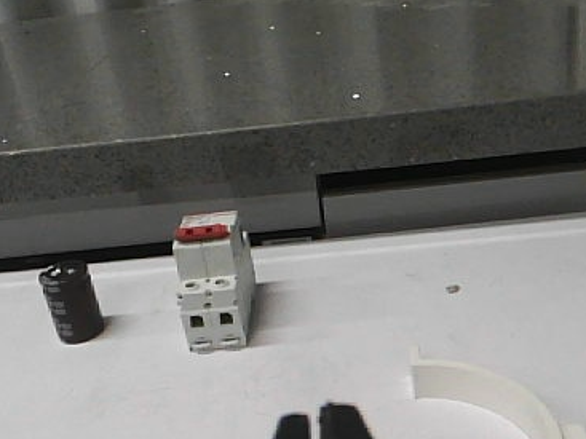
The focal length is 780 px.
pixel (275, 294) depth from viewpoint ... 53.1 cm
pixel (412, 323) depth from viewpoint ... 47.9 cm
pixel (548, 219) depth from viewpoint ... 58.1 cm
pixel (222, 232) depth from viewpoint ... 46.8 cm
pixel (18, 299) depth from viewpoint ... 57.3 cm
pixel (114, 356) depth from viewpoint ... 48.7 cm
